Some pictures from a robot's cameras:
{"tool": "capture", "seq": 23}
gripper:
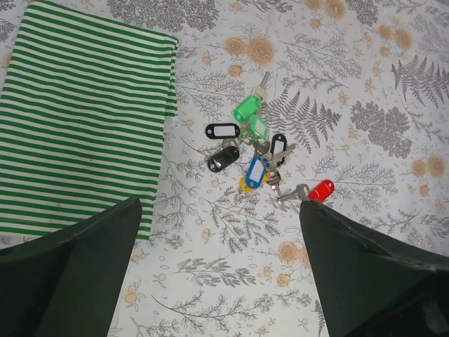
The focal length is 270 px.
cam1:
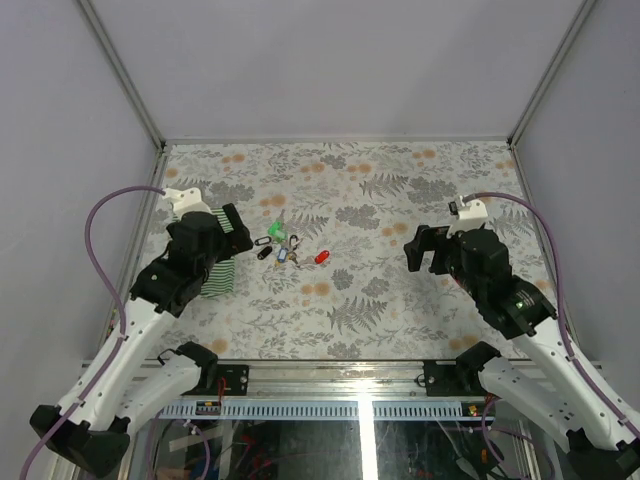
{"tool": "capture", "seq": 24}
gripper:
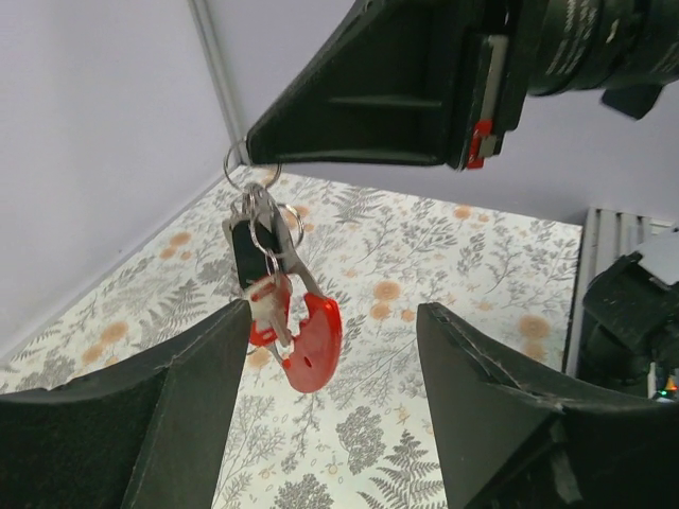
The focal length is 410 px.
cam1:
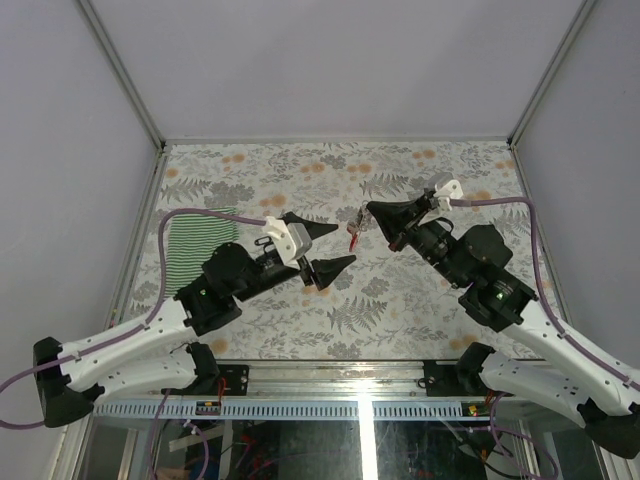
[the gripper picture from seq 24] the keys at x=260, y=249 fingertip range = 4.8cm
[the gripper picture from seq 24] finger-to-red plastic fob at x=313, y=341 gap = 5.1cm
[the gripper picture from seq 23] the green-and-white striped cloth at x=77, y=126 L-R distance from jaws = 17.4cm to the left
